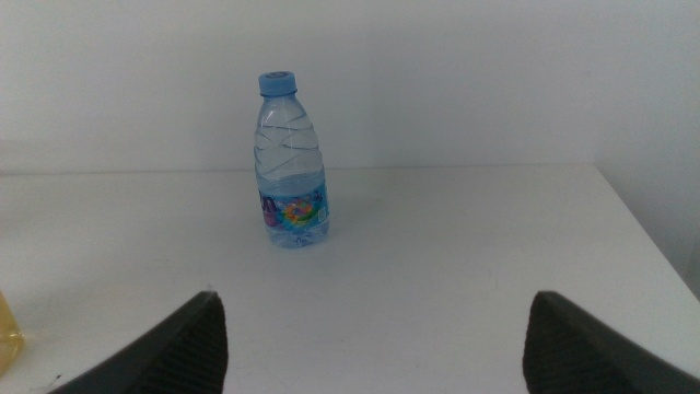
Q: Am I, at my fingertips, closer than 23 centimetres to the bottle at (290, 174)? Return JSON.
A: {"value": false}
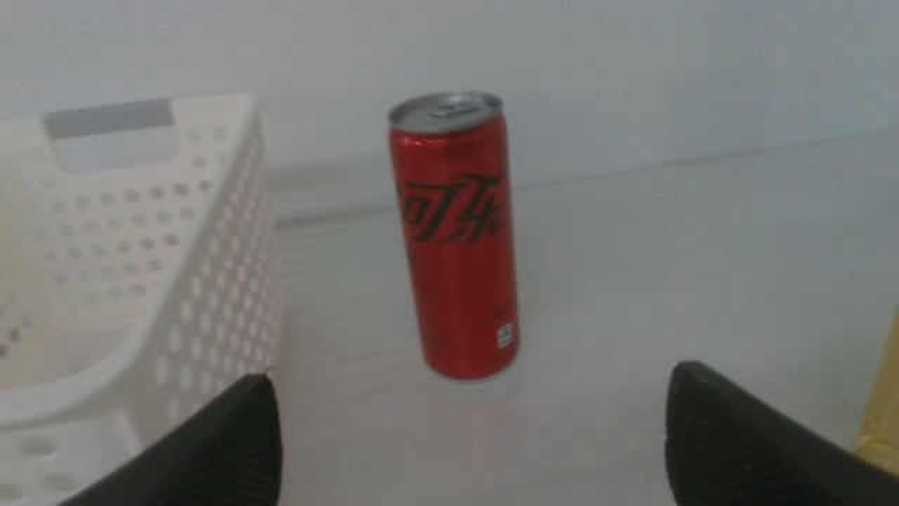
Q: Am I, at my fingertips, closer than 14 centimetres to the red cola can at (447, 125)? Return JSON.
A: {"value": false}
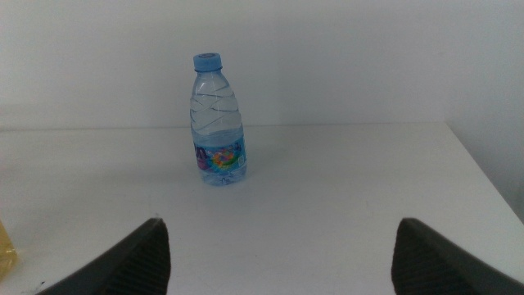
Q: Am I, at my fingertips, closer than 80 centimetres to the bottle at (217, 129)? Return JSON.
A: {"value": true}
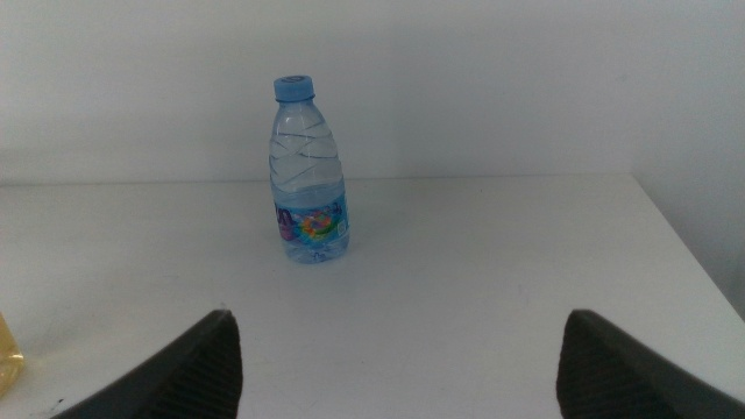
Q: Am I, at my fingertips, closer than 24 centimetres to the bottle at (306, 175)? Return JSON.
A: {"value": false}
